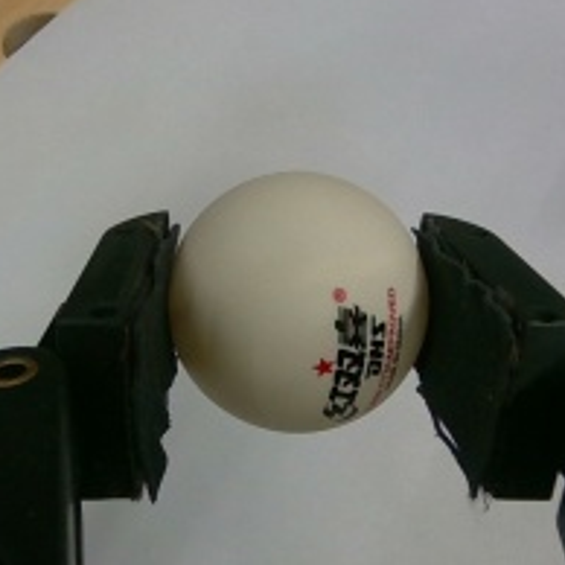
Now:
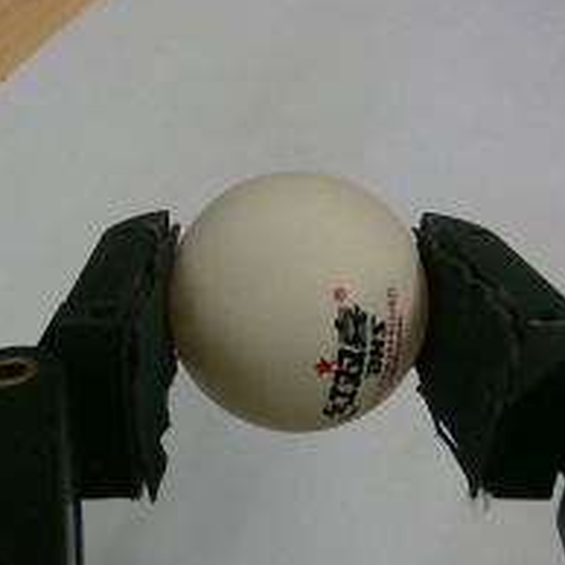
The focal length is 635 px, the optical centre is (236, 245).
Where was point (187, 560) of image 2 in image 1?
out of view
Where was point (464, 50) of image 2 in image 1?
[393, 169]
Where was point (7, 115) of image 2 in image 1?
out of view
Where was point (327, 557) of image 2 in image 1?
out of view
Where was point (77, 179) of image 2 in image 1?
out of view
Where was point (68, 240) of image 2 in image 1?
out of view
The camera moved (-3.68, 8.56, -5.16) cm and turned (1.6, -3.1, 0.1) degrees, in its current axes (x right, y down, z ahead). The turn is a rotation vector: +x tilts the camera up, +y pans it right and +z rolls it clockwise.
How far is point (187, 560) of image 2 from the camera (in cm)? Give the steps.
In image 1: out of view, so can't triangulate
Depth: about 24.5 cm
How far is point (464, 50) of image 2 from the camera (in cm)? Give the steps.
In image 1: (393, 169)
Lens distortion: small
Without the rotation = (393, 169) rotated by (-1.6, 3.1, -0.1) degrees = (429, 186)
Parallax in y = 186 - 50 = 136 px
Pixels from centre = 186 - 245 = -59 px
Depth = (focal length * move down - pixels from centre * move ahead) / parallax = (635 * 8.56 - (-59) * (-5.16)) / 136 = (5435.6 - 304.44) / 136 = 5131.16 / 136 = 37.7 cm
